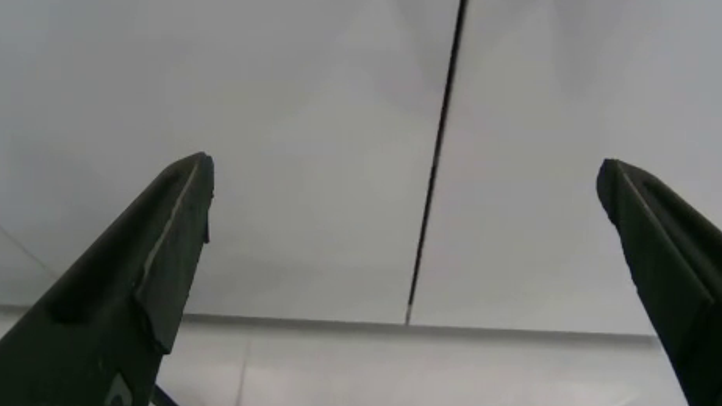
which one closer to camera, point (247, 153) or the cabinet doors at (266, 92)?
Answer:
The cabinet doors at (266, 92) sits closer.
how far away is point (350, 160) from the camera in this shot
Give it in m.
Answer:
0.303 meters or so.
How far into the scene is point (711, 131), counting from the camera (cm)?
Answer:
Roughly 25.8 centimeters.
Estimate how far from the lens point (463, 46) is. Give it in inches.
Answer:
Roughly 9.1 inches from the viewpoint.
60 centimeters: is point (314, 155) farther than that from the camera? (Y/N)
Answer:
N
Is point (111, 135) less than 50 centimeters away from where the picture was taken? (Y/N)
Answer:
Y
